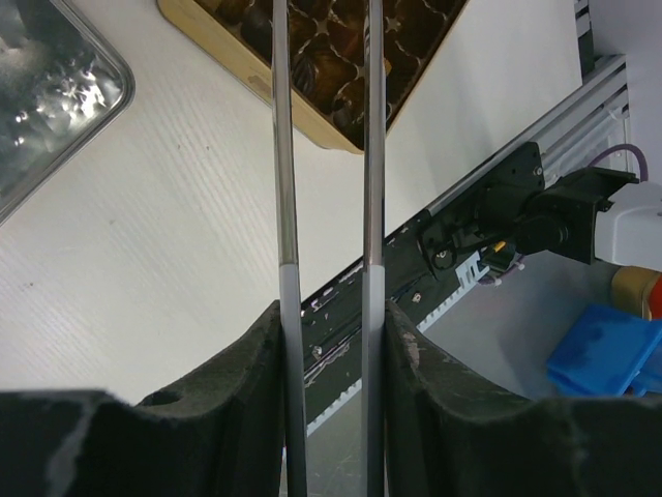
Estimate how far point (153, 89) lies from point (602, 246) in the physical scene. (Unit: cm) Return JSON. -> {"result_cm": 37}
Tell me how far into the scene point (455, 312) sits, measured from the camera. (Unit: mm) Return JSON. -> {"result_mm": 533}
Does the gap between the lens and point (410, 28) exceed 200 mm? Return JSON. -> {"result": true}
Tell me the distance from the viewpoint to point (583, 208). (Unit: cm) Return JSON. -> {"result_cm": 37}
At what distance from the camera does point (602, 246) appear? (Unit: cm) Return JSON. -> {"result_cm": 37}
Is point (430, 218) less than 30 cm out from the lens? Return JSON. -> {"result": false}
